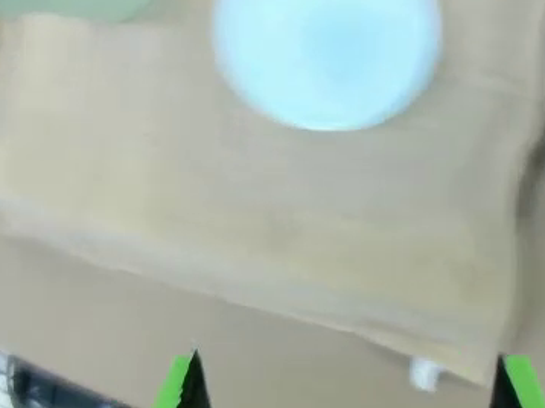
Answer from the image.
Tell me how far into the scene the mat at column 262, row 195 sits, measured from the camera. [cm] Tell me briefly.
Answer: Looks like 35.4 centimetres.
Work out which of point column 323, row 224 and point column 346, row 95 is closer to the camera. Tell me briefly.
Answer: point column 346, row 95
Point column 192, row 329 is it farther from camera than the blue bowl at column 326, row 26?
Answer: Yes
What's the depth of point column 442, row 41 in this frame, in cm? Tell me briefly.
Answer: Roughly 31.0 centimetres from the viewpoint.
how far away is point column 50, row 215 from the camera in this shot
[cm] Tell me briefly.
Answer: Approximately 39.2 centimetres.
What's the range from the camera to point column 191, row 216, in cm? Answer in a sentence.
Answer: I'd estimate 36.7 centimetres.
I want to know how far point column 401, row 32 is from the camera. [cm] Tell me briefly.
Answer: 27.2 centimetres from the camera.
